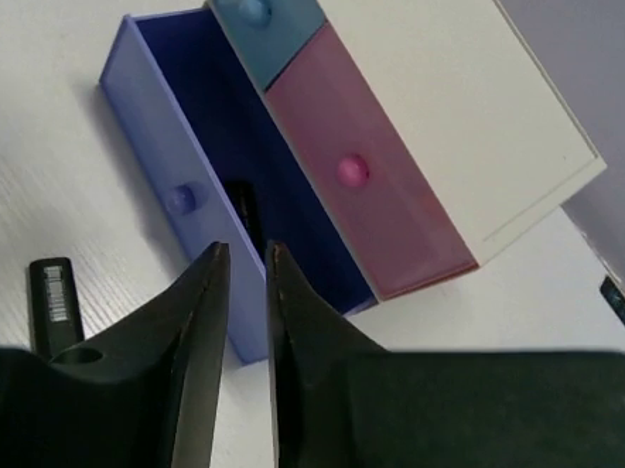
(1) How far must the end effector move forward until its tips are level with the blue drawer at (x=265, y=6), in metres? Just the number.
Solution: 0.210
